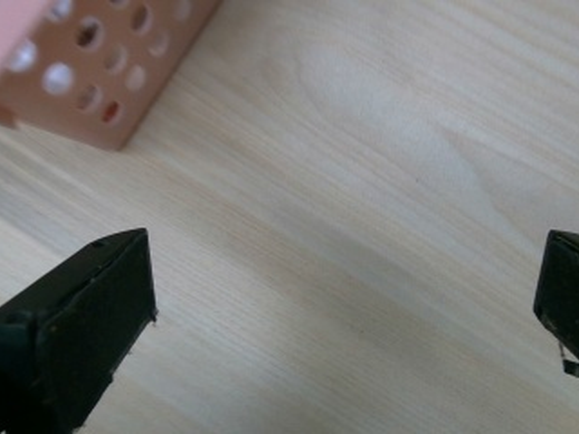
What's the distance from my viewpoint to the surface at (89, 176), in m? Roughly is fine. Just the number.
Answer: 0.16
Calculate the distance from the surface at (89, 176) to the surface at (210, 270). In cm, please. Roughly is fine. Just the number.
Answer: 6
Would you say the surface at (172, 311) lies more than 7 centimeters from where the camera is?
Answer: Yep
